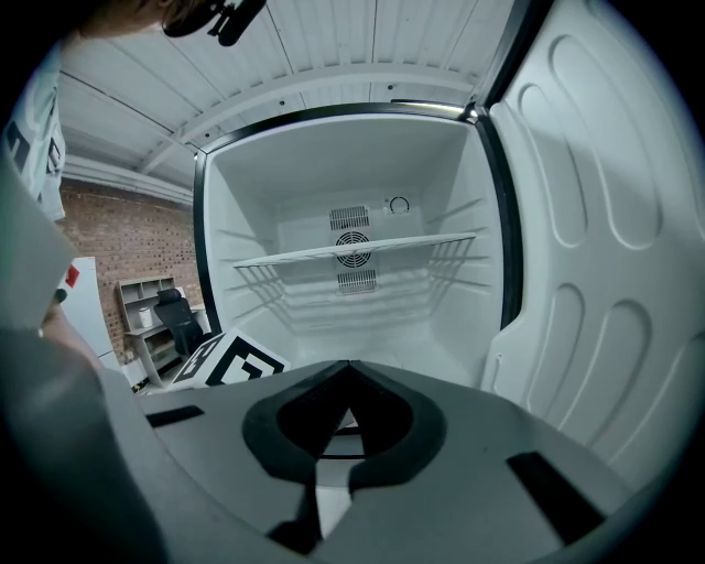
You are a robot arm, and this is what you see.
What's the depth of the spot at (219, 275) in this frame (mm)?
181 mm

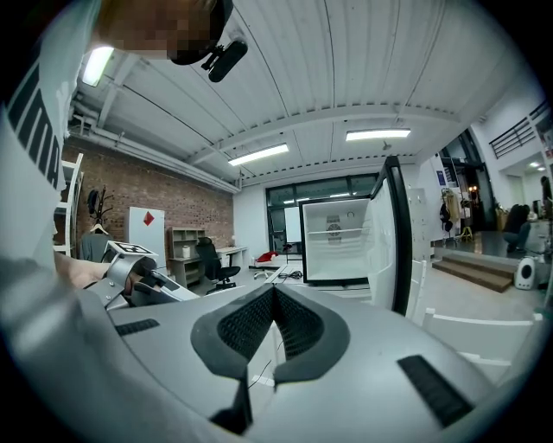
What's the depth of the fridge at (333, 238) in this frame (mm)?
828 mm

